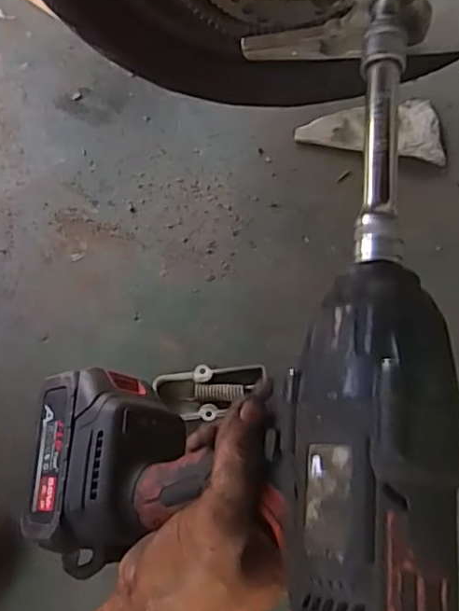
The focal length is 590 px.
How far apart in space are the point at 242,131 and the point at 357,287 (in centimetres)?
39.4

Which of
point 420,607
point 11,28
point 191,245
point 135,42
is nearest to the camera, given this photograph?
point 420,607

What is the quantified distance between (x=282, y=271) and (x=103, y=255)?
170 mm

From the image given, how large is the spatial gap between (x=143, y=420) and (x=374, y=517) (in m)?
0.167

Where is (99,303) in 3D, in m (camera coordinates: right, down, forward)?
(-0.123, -0.001, 0.544)

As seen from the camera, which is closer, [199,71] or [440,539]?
[440,539]

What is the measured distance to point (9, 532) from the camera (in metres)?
0.441

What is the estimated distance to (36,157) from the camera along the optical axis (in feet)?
1.932

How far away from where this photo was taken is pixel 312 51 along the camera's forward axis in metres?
0.360

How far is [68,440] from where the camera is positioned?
0.350m

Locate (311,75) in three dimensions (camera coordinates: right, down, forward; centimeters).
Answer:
(6.7, -19.5, 53.3)

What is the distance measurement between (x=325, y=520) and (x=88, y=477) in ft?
0.516

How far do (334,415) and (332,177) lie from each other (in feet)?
1.337

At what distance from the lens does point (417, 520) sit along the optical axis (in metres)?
0.222

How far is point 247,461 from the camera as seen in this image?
0.265 metres

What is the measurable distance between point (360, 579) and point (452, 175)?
0.490 meters

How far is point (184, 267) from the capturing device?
562 millimetres

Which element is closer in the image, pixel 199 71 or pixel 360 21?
pixel 360 21

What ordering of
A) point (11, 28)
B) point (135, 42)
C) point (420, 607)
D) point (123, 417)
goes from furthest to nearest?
point (11, 28) > point (135, 42) > point (123, 417) > point (420, 607)

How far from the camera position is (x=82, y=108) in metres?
0.614

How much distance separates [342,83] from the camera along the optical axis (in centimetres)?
53.8

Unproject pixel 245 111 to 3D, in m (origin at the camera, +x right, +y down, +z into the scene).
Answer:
(0.014, -0.195, 0.619)
